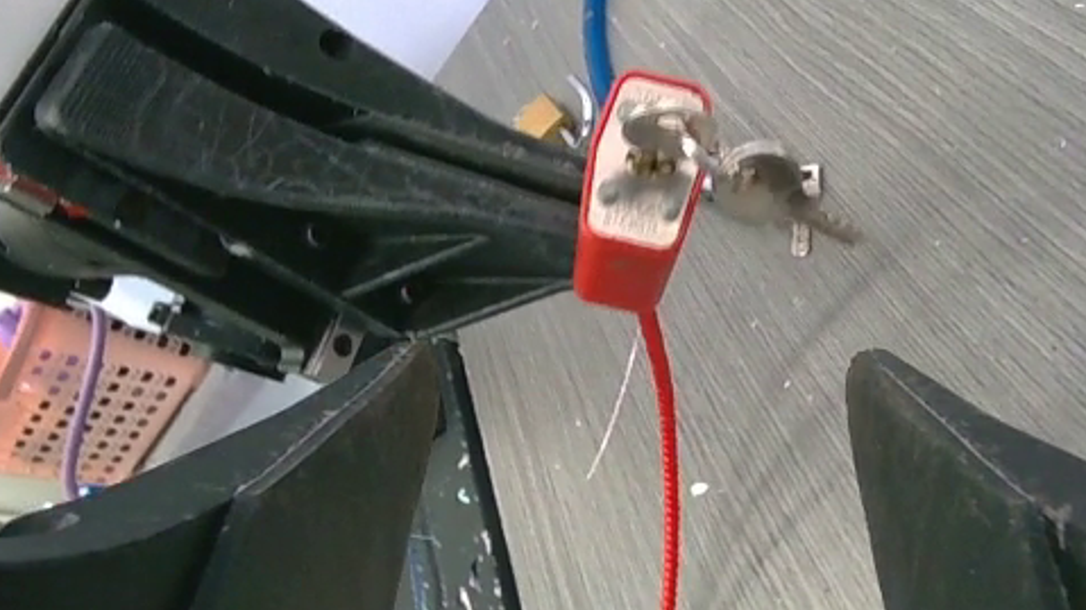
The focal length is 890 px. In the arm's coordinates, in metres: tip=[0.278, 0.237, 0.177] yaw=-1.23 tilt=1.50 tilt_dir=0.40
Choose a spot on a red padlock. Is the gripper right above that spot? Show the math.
Red padlock: at (631, 223)
Where the gripper would land: (1052, 565)
Error right in the picture ≈ 0.010 m, ignoring height (the point only appears left of the landing spot because of the viewpoint)
Error up in the picture ≈ 0.017 m
Picture right, in the arm's axes = (cos(yaw), sin(yaw)) = (cos(-1.23), sin(-1.23)) = (0.334, -0.942)
Picture up, in the arm's axes = (-sin(yaw), cos(yaw)) = (0.942, 0.334)
Move = error right · picture right + error up · picture up = 0.010 · (0.334, -0.942) + 0.017 · (0.942, 0.334) = (0.019, -0.004) m
Target = tip + move = (0.278, 0.237) + (0.019, -0.004) = (0.297, 0.233) m
Distance to move = √(0.019² + (-0.004)²) = 0.019 m
Lined up (within 0.02 m)? 0.019 < 0.02, so yes
